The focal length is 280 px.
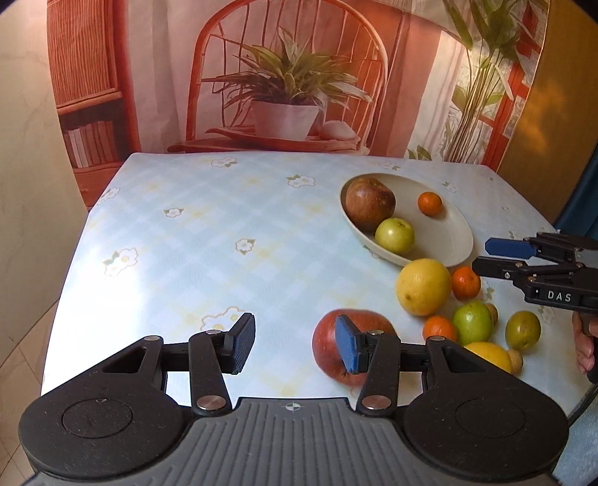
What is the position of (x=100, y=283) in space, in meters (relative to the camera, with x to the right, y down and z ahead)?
(-0.200, 0.039, 0.230)

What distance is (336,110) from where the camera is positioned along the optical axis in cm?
52.3

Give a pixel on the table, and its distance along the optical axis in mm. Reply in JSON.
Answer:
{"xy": [209, 232], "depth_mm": 300}

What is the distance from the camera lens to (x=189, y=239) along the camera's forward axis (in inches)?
11.37

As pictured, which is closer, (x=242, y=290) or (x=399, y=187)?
(x=242, y=290)

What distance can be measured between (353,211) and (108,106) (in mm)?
493

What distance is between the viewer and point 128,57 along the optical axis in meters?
0.353

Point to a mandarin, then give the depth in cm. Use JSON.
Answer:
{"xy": [465, 283], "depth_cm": 25.6}

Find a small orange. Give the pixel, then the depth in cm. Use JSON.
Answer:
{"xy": [430, 203], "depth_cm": 35.6}

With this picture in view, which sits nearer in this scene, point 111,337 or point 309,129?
point 111,337

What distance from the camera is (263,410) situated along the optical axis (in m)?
0.057

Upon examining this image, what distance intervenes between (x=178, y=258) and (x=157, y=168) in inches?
8.32

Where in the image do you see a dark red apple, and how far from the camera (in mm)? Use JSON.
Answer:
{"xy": [369, 204], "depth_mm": 293}

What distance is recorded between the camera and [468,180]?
0.507m

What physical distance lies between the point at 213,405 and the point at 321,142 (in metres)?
0.570

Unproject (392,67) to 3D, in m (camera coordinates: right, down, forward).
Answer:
(0.191, -0.357, 0.470)

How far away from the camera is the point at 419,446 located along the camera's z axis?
0.043 m

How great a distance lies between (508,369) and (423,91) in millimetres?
576

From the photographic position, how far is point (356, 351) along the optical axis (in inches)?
3.82

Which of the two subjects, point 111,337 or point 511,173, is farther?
point 511,173

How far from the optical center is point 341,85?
0.487 metres

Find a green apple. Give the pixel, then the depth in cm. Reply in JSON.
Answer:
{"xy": [395, 235], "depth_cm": 27.6}

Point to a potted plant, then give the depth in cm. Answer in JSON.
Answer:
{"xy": [284, 93], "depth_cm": 48.4}
